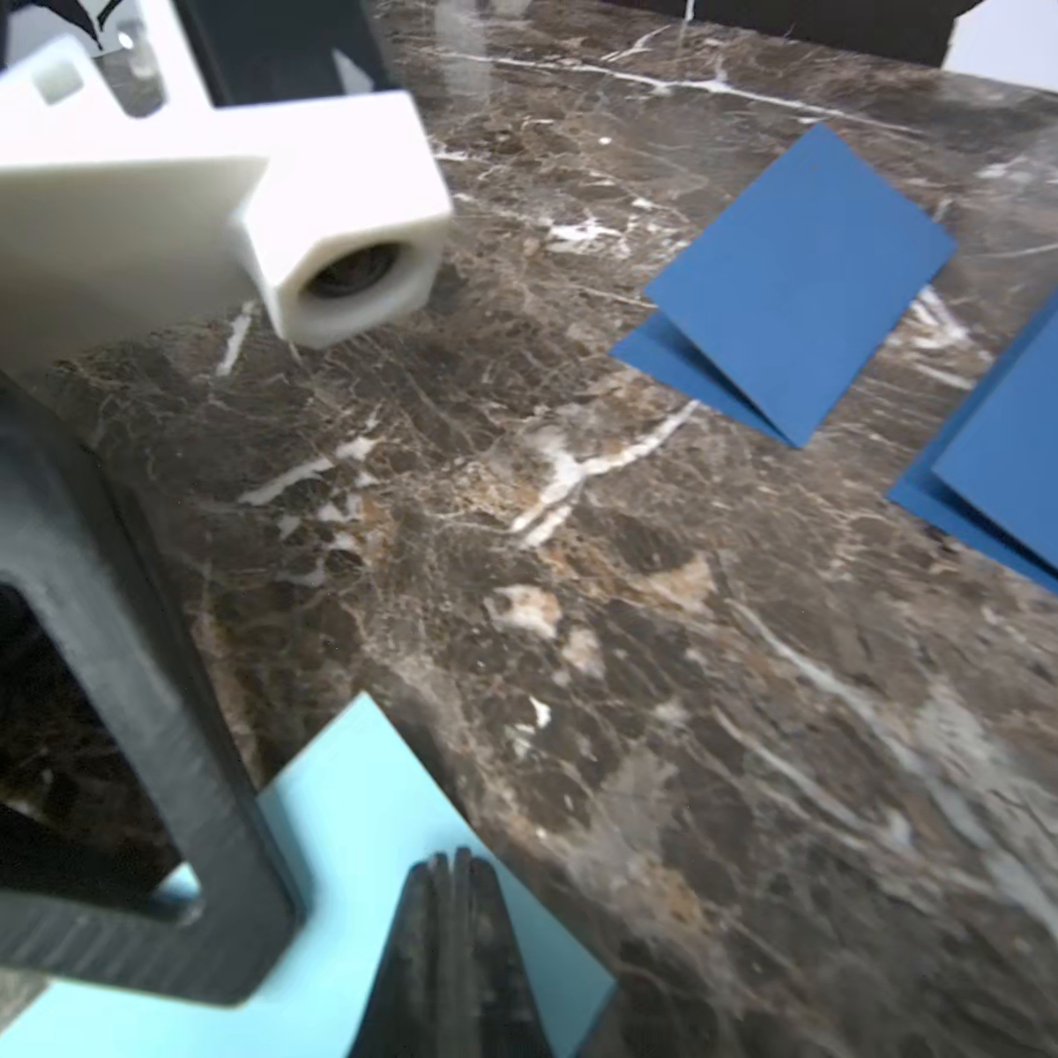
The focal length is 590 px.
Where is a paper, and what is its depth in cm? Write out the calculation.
Position in the image: (788, 292)
Edge pixels: (707, 229), (870, 356)
Span in the image = √((870 − 707)² + (356 − 229)²) = 207 px
True span ≈ 6.0 cm
Depth = focal length × true span ÷ span in the image = 590 × 6.0 ÷ 207 = 17.1 cm
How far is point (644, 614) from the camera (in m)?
0.132
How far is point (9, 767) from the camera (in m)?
0.119
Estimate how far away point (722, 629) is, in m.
0.129
